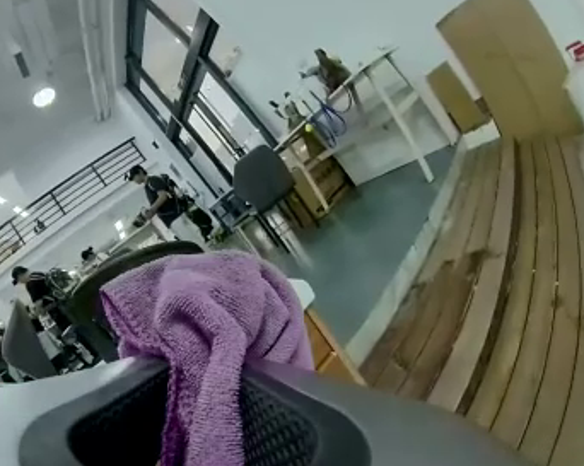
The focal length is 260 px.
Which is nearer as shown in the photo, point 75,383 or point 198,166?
point 75,383

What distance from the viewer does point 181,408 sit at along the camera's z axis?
78mm

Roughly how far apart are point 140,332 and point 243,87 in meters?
3.73

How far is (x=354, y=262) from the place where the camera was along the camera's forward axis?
1.36 metres

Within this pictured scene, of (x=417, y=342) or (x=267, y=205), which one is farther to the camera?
(x=267, y=205)

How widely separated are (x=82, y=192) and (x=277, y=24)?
5.26 meters

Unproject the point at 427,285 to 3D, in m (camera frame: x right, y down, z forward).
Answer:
(0.529, 0.197, 1.006)

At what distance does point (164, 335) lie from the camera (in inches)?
3.23

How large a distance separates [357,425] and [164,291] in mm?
78

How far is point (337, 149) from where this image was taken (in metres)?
2.25

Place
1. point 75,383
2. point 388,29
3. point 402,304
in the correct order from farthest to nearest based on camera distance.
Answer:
1. point 388,29
2. point 402,304
3. point 75,383

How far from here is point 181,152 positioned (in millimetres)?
5090

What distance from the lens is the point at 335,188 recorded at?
8.241 ft

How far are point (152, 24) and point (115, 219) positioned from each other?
406.0cm

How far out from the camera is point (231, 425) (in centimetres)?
7.7

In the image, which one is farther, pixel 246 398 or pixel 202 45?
pixel 202 45

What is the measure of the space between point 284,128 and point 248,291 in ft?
11.32

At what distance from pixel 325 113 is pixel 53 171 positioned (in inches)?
237.47

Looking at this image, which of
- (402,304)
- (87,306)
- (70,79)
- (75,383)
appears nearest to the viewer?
(75,383)

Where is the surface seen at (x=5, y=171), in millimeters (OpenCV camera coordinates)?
(-6292, -1485, 3372)

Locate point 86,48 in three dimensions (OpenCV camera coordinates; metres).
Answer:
(-3.556, -3.622, 3.149)

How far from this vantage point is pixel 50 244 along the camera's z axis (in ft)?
12.76

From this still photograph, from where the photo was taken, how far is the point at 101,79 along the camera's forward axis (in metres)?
4.10
